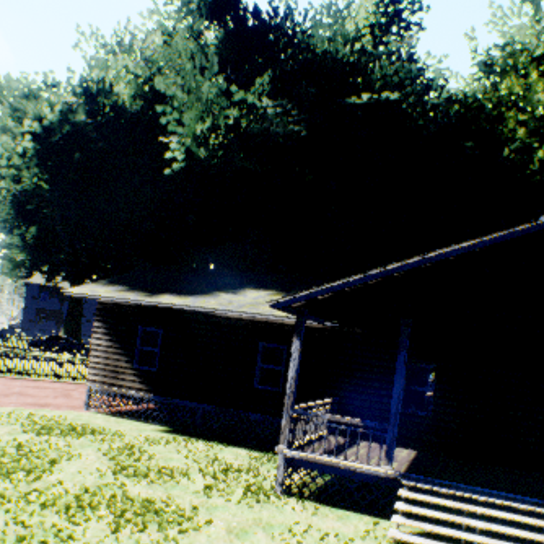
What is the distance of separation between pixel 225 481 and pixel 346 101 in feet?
55.1

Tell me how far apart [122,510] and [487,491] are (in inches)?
291

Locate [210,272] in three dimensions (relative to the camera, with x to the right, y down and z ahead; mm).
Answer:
(-2726, 207, 23951)

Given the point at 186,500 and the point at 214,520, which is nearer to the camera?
the point at 214,520

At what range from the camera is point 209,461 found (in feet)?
46.1

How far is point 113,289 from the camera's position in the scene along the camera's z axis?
2028 centimetres

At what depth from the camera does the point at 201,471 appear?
12989 millimetres

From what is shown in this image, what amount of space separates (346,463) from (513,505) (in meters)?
3.54

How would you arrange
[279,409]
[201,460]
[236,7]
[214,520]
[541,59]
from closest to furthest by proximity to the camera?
[214,520] → [201,460] → [279,409] → [236,7] → [541,59]

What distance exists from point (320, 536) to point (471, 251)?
6.74 metres

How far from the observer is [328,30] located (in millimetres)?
26502

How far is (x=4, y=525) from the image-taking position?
323 inches

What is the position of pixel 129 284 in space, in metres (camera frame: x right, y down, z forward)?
(-5.68, 0.64, 21.23)

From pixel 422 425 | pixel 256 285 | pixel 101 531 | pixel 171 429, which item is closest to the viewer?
pixel 101 531

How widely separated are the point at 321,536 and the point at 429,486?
8.95 ft

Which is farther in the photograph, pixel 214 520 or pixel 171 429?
pixel 171 429

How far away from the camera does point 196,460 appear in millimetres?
13954

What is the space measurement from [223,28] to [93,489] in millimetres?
21534

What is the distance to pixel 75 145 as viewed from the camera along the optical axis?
74.9 feet

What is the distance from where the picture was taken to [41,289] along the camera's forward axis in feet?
262

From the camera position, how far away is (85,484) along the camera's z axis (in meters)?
10.9

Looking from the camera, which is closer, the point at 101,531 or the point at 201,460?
the point at 101,531

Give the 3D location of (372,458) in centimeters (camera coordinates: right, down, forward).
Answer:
(255, 478, 1262)
